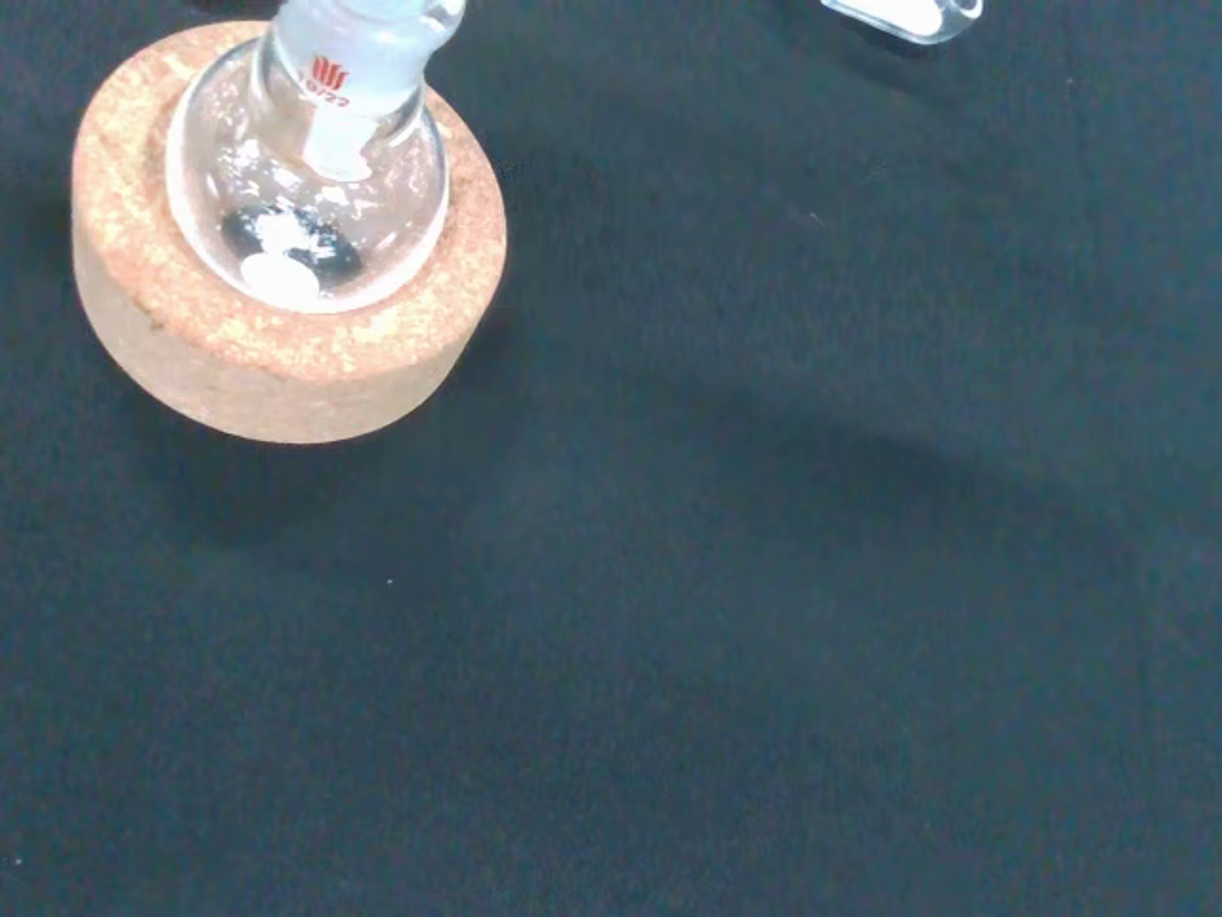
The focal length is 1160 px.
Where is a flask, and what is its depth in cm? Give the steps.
Position in the image: (308, 176)
Edges: (167, 137), (446, 162)
Span in the image = √((446 − 167)² + (162 − 137)²) = 280 px
Actual span ≈ 4.8 cm
Distance from the camera = focal length × actual span ÷ span in the image = 1160 × 4.8 ÷ 280 = 19.9 cm
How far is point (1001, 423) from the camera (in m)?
0.310
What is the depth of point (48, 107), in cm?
23.6
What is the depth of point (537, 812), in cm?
22.0
